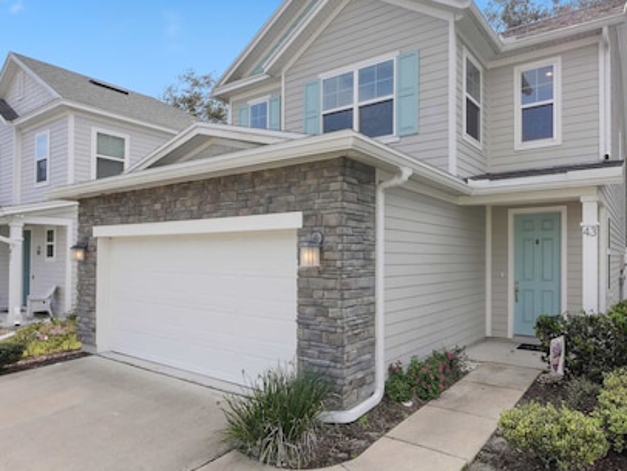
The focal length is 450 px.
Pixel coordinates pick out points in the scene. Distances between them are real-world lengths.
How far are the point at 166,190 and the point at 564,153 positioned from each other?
6.78 meters

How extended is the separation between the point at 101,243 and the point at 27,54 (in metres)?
10.4

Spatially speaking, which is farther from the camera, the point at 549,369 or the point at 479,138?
the point at 479,138

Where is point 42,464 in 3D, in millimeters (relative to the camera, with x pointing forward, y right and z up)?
(4325, -2413, -2081)

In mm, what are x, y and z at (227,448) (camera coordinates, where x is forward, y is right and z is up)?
(4409, -805, -2078)

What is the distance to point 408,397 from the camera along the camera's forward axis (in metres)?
5.40

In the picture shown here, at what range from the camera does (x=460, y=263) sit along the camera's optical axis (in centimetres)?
752

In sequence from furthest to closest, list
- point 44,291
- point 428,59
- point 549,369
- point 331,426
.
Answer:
point 44,291
point 428,59
point 549,369
point 331,426

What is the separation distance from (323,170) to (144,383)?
4.08 meters

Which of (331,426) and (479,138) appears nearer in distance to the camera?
(331,426)

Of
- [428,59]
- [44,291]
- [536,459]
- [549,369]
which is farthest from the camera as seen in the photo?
[44,291]

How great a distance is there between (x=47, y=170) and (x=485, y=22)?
12.5m

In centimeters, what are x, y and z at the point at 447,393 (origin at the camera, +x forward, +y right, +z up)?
(562, 177, -207)

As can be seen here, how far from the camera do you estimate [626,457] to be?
11.6 ft

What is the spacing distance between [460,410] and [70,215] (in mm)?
11444

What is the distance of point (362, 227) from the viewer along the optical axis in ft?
16.6

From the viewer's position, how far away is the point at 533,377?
19.4 ft

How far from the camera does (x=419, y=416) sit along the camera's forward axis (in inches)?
195

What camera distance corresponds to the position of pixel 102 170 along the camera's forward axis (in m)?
13.7

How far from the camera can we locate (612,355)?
5.19 meters

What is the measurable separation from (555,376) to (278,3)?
372 inches

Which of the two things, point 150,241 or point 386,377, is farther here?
point 150,241

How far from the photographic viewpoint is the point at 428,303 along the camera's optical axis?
21.3 ft
